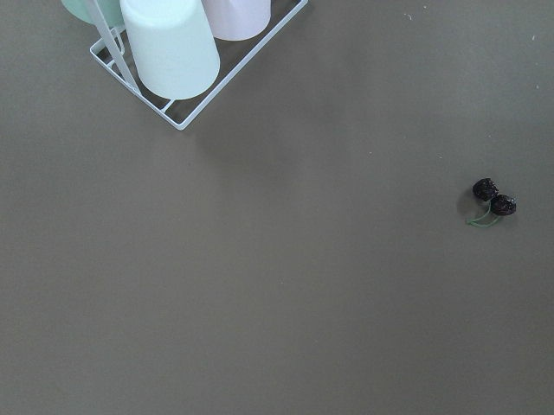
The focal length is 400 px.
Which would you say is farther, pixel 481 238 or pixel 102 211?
pixel 481 238

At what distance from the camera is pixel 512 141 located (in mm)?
481

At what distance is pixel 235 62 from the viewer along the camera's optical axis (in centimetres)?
46.3

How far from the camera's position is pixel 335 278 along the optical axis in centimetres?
43.0

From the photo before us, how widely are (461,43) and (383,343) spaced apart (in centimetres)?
37.4

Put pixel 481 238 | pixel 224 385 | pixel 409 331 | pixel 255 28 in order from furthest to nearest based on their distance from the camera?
pixel 481 238, pixel 409 331, pixel 224 385, pixel 255 28

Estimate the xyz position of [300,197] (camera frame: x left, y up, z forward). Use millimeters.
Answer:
(-26, 14, 442)

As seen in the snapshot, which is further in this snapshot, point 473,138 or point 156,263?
point 473,138

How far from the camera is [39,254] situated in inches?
15.95

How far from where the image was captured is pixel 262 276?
42.3 centimetres

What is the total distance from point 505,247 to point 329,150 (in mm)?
229

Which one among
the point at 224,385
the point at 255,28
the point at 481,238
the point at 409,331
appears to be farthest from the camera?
the point at 481,238

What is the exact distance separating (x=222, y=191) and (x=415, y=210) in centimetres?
21.7

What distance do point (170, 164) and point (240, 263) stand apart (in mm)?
131

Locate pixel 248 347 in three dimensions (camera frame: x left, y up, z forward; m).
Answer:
(0.030, -0.139, 0.408)

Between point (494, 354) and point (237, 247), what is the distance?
29.9 cm

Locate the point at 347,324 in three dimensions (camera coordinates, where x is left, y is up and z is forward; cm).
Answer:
(-7.3, -12.0, 42.2)

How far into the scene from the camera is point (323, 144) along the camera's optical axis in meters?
0.456

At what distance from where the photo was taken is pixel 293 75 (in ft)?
1.536

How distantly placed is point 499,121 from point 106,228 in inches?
18.36

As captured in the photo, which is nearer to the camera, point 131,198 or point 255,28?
point 255,28

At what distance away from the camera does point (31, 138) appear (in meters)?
0.426

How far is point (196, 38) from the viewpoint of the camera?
0.318 meters
